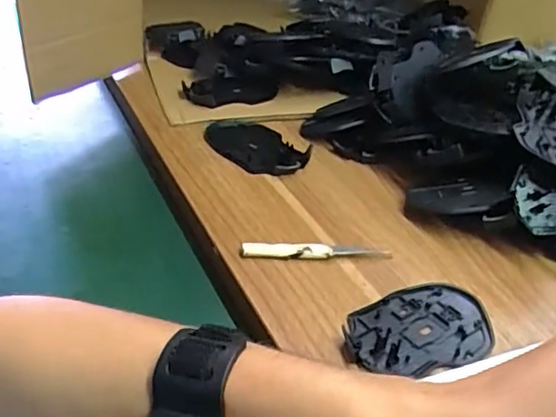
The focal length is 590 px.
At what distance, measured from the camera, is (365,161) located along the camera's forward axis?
595mm

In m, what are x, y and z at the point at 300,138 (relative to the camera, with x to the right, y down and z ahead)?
(0.025, -0.077, 0.646)

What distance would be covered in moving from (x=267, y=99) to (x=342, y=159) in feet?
0.430

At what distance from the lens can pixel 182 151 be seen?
59.3cm

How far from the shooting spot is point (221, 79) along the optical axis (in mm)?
693

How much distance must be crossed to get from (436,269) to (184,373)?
0.267 meters

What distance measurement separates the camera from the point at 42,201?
54.8 centimetres

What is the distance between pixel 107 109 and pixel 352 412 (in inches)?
22.27

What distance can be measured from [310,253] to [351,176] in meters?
0.142

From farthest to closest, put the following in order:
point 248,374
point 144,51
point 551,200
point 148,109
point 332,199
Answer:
point 144,51
point 148,109
point 332,199
point 551,200
point 248,374

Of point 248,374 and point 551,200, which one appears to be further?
point 551,200

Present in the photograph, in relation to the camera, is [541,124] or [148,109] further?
[148,109]

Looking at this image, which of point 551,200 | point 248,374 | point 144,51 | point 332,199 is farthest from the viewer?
point 144,51

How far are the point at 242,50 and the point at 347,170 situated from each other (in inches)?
8.55

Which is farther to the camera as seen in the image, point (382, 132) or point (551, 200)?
point (382, 132)

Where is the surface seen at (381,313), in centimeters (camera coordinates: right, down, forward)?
(7.3, 7.5, 41.9)

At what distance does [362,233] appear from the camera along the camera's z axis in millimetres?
502

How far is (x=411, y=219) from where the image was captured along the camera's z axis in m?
0.527

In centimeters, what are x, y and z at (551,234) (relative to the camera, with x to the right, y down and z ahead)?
(22.3, 2.1, 48.2)

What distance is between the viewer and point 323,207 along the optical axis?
53.0 cm

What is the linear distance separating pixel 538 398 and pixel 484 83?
0.414 m

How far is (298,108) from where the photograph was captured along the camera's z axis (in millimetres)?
670

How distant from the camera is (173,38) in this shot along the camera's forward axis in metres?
0.782
